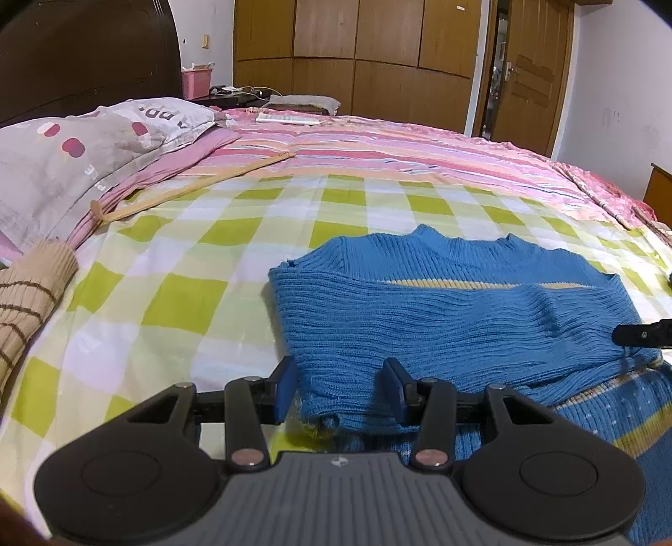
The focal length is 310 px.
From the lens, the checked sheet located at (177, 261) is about 9.9 in away.
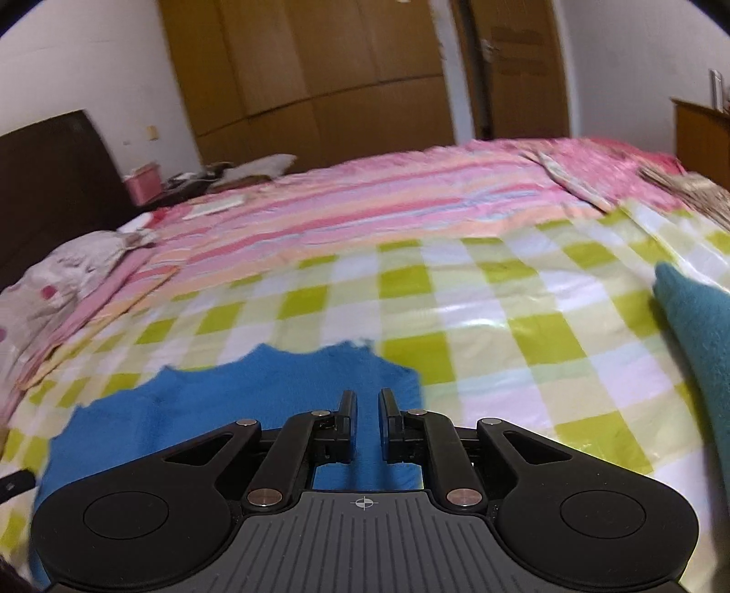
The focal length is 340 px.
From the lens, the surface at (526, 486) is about 2.2 in away.
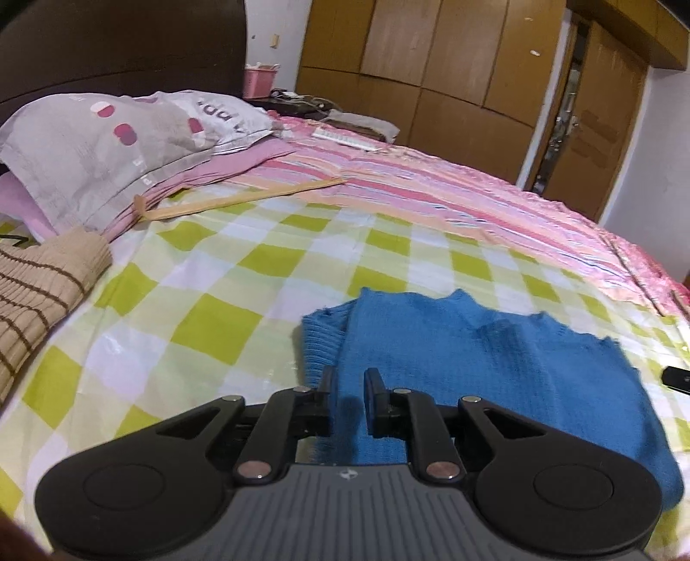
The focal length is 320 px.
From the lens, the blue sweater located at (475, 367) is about 8.9 in away.
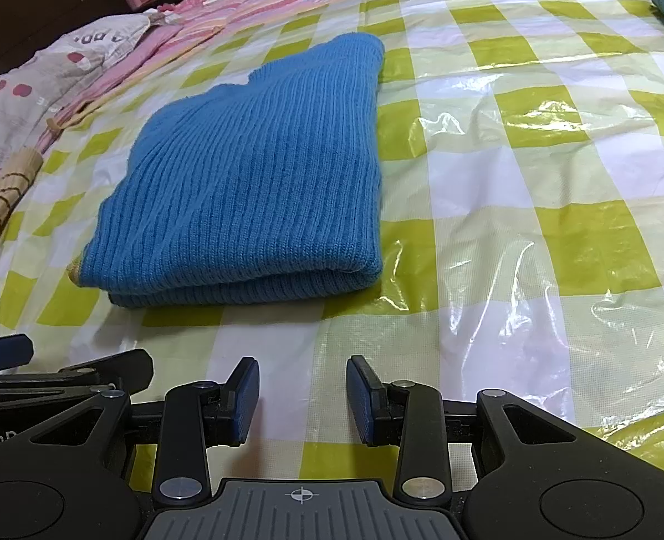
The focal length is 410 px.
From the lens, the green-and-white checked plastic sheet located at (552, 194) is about 7.7 in away.
